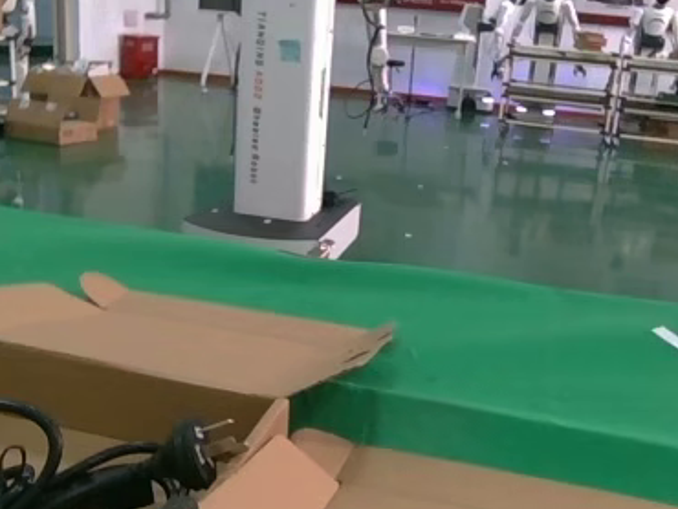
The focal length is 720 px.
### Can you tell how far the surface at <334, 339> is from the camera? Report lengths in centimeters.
62.7

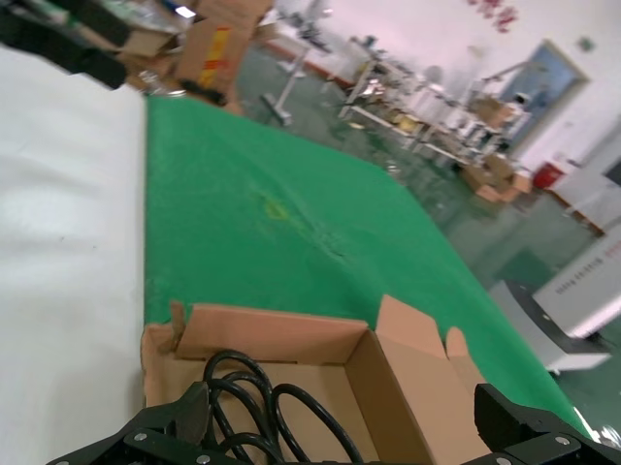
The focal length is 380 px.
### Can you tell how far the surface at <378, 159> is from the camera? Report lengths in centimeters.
373.1

